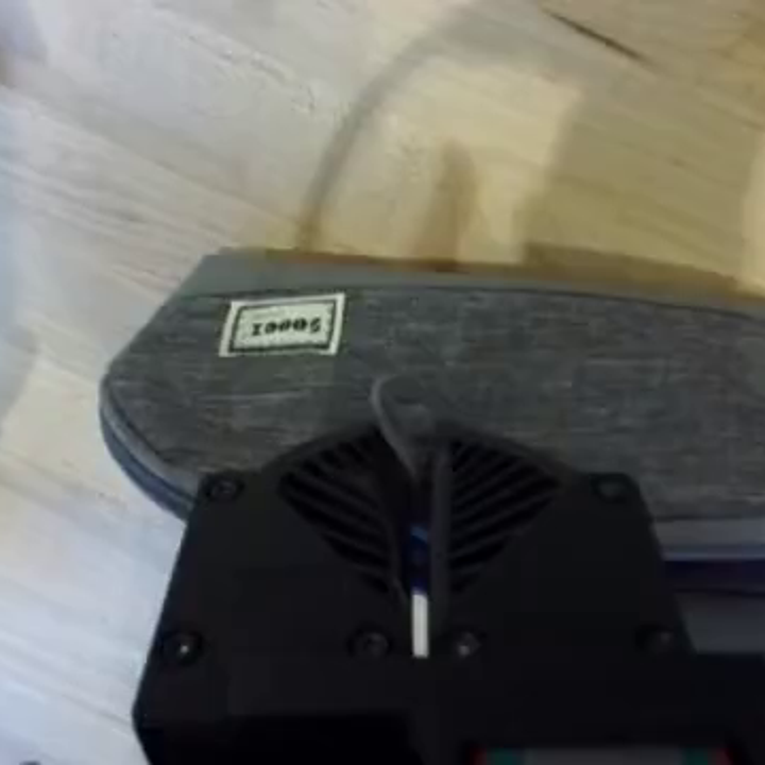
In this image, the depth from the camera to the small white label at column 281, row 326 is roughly 228 mm.
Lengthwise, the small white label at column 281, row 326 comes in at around 34 mm.
